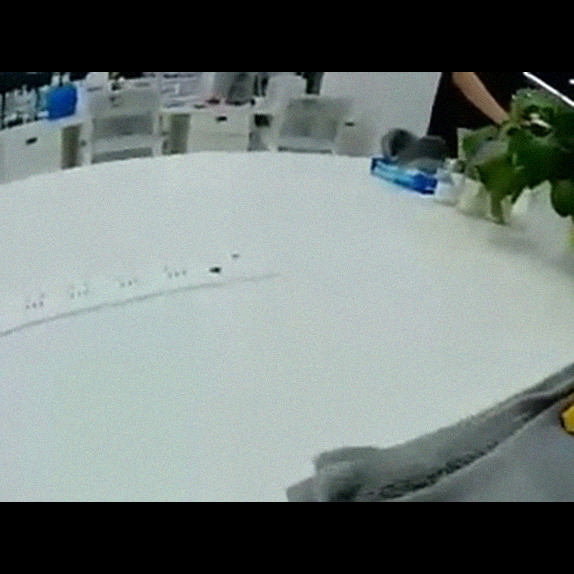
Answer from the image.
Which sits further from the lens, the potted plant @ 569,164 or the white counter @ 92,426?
The potted plant lies farther out.
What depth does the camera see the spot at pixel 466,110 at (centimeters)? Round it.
It's about 123 cm away.
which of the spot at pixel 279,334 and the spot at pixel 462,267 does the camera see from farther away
Farther: the spot at pixel 462,267
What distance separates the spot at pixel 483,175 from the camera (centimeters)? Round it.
55 cm.
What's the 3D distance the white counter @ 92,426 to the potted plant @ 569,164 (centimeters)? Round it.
I'd say 60 cm.
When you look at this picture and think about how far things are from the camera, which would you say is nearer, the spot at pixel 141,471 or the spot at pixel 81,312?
The spot at pixel 141,471.
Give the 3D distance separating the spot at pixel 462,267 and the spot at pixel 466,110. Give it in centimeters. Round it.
roughly 110 cm
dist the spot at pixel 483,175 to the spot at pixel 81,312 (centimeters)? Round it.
~56 cm
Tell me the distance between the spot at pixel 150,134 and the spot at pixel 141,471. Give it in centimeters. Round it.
I'd say 250 cm.
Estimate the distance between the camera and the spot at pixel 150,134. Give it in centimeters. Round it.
227 cm, roughly.
